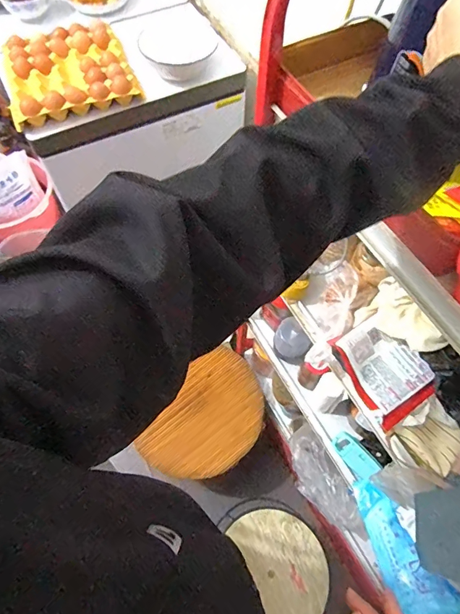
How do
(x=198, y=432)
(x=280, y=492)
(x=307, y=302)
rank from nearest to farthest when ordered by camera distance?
(x=307, y=302) → (x=198, y=432) → (x=280, y=492)

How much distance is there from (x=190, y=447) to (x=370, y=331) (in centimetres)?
72.2

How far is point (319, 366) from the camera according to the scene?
2.957 ft

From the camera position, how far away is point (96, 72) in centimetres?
89.7

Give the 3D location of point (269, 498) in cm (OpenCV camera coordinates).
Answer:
(13.1, 61.4, 132.7)

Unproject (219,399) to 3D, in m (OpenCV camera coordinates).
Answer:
(-0.028, 0.281, 1.246)

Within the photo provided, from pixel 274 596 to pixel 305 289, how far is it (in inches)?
31.21

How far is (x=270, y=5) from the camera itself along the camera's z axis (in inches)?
17.29

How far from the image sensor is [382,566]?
0.80 m

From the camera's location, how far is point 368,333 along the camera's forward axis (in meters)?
0.66

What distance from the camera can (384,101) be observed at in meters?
0.25

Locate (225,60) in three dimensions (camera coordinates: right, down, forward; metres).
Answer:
(-0.007, -0.565, 0.940)

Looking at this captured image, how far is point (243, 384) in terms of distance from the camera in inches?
49.70

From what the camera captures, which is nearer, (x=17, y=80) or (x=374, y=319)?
(x=374, y=319)

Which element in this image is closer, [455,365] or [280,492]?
[455,365]

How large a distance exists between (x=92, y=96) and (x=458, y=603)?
3.946 ft

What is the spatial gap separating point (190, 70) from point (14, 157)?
0.92 metres

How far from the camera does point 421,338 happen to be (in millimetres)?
605

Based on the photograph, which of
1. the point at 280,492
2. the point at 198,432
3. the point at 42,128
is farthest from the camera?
the point at 280,492

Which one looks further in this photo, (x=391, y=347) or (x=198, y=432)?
(x=198, y=432)

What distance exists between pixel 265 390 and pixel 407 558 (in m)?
0.61

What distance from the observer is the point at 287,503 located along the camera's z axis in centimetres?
132.4

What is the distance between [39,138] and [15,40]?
0.844 ft
